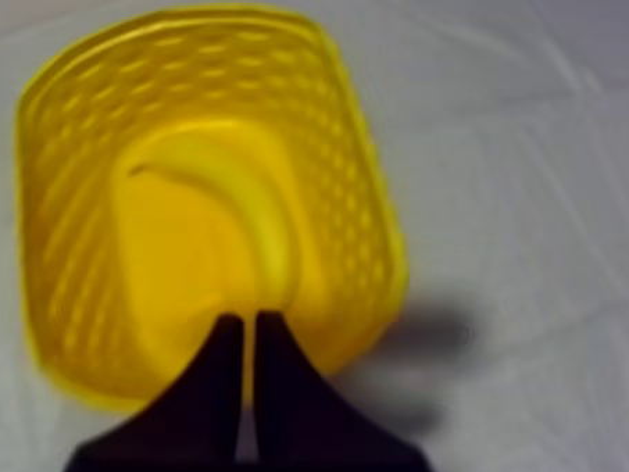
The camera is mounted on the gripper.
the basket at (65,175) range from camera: 11.4 in
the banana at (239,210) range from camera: 13.6 in
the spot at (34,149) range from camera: 10.2 in
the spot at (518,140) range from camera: 15.2 in
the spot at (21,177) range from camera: 9.5 in
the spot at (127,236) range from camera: 13.2 in
